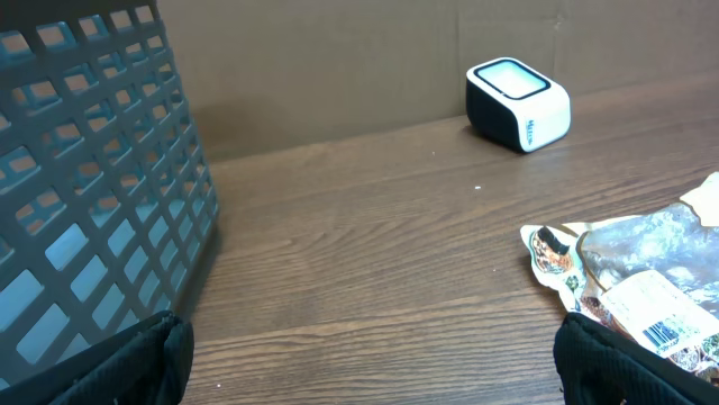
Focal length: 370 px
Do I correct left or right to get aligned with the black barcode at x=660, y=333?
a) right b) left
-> a
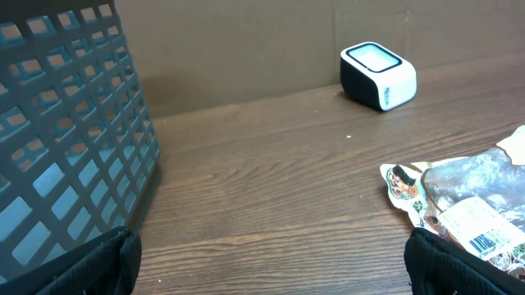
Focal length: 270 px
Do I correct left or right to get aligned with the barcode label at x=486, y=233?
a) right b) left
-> a
